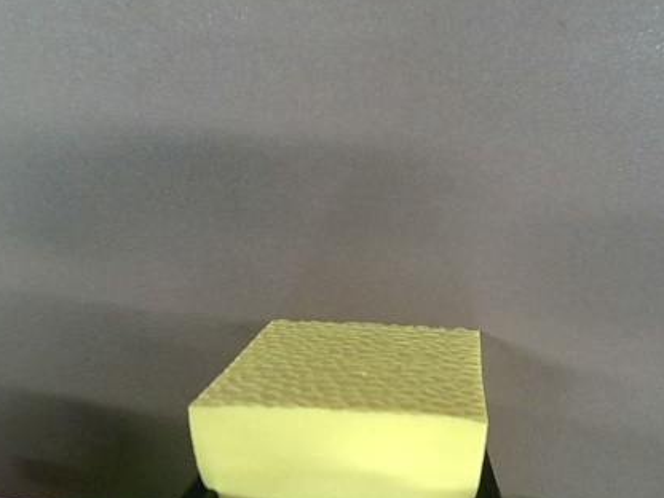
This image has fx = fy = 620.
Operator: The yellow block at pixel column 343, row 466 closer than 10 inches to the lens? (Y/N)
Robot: Y
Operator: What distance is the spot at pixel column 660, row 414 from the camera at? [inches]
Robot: 6.5 inches
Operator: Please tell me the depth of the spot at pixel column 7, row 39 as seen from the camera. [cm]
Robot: 18.3 centimetres
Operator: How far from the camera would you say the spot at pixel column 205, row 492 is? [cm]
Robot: 13.1 centimetres
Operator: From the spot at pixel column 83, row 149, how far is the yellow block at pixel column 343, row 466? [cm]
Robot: 12.0 centimetres
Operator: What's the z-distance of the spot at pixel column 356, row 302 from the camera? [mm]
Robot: 177 millimetres
